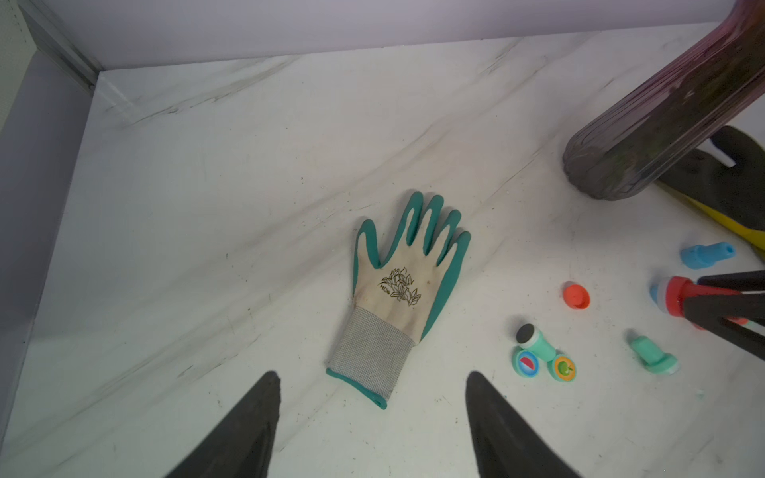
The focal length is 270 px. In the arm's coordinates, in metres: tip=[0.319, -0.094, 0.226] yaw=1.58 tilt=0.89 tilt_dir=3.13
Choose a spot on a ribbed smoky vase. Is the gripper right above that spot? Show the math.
Ribbed smoky vase: at (662, 116)
Going straight down, the gripper lands at: (372, 372)
Error right in the picture ~ 0.286 m
Error up in the picture ~ 0.213 m
Picture right, in the arm's axes = (cos(yaw), sin(yaw)) = (cos(1.58), sin(1.58)) = (-0.009, 1.000)
Picture up, in the arm's axes = (-sin(yaw), cos(yaw)) = (-1.000, -0.009)
Move = error right * picture right + error up * picture up = 0.286 * (-0.009, 1.000) + 0.213 * (-1.000, -0.009) = (-0.216, 0.284) m
Goal = tip + move = (0.319, -0.094) + (-0.216, 0.284) = (0.103, 0.190) m
Distance to move = sqrt((-0.216)**2 + 0.284**2) = 0.357 m
Lined up (within 0.02 m)? 0.357 >= 0.02, so no
